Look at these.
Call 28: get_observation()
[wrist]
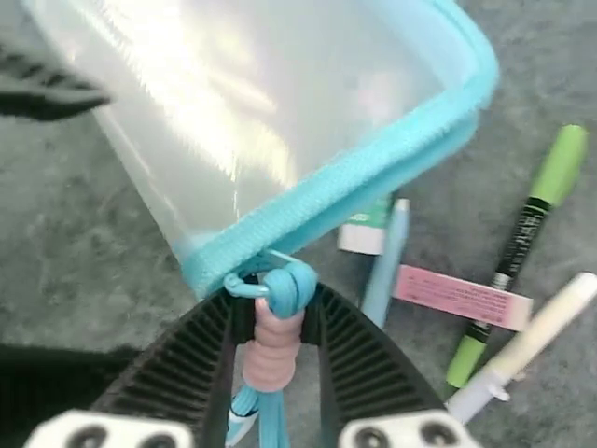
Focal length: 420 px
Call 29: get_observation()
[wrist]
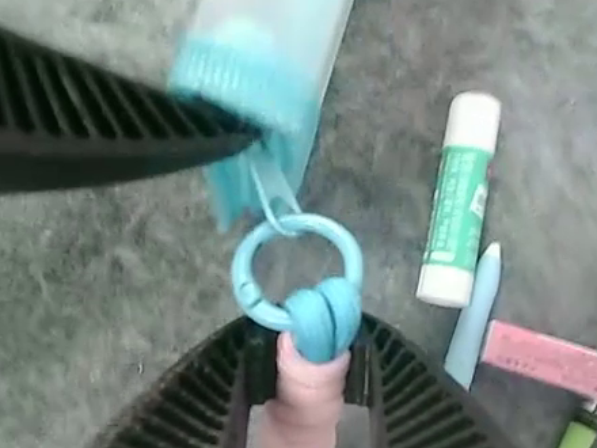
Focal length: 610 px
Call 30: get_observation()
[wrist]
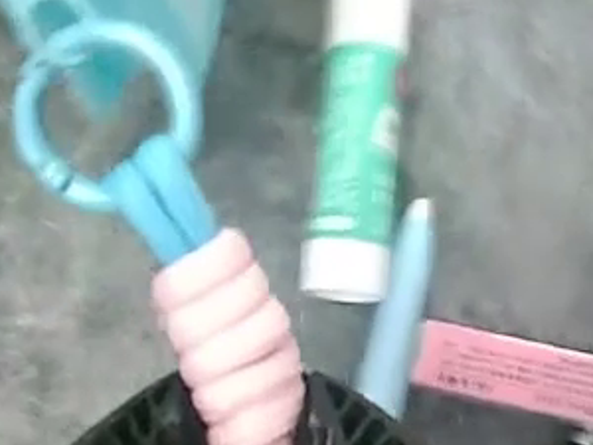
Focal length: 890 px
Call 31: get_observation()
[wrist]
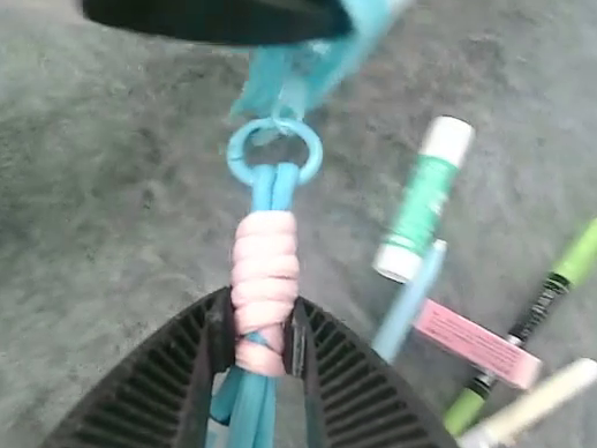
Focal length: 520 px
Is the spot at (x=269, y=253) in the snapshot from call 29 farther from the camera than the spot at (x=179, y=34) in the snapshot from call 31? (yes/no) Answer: yes
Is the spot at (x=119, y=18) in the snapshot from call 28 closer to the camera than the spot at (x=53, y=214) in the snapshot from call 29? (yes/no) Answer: yes
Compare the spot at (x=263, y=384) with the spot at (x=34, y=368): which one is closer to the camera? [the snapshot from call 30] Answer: spot at (x=263, y=384)
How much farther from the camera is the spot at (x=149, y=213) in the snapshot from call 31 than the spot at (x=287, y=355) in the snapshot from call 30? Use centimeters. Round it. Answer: 10
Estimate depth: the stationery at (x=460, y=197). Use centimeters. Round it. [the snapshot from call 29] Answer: 22
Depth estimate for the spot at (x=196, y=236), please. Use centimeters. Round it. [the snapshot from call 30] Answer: 13
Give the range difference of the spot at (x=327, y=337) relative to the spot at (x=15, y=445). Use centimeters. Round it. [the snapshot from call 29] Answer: -9
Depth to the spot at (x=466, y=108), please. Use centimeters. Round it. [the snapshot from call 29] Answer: 23
